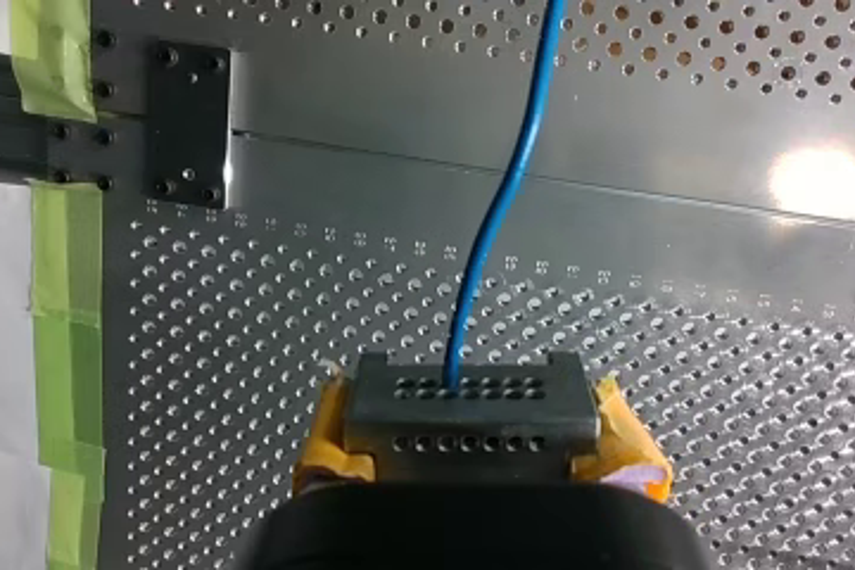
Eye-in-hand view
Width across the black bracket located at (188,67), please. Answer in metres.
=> 0.053 m
